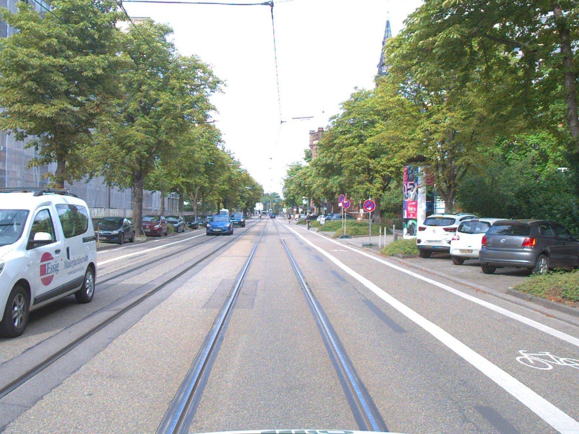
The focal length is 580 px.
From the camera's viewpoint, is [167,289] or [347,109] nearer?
[167,289]

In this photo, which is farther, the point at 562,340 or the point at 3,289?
the point at 562,340

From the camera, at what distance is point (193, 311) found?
30.1 ft

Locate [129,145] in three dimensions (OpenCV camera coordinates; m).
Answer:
(-8.89, -3.76, 32.31)

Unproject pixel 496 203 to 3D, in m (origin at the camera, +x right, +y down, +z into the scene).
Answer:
(12.39, -0.79, 35.27)

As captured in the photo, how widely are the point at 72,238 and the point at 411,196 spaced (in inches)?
889

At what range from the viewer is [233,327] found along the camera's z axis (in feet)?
26.0

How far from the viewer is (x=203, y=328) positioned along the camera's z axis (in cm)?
782

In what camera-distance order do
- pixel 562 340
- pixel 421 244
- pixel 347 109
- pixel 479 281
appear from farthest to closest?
1. pixel 347 109
2. pixel 421 244
3. pixel 479 281
4. pixel 562 340

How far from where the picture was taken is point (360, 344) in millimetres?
6986

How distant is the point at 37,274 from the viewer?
299 inches

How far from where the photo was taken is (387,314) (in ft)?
30.1

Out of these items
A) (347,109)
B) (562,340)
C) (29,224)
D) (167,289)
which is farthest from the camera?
(347,109)

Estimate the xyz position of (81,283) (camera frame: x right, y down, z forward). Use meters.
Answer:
(-3.31, 1.00, 9.22)

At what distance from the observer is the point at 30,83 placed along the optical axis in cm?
2069

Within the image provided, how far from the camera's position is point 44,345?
674 centimetres

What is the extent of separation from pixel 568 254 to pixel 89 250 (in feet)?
41.9

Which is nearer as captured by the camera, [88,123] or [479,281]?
[479,281]

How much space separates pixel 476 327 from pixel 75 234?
20.5 ft

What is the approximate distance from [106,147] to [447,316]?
1075 inches

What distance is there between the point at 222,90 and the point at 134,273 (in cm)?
2290

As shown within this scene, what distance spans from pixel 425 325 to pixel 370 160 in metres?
33.6

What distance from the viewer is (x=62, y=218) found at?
913cm
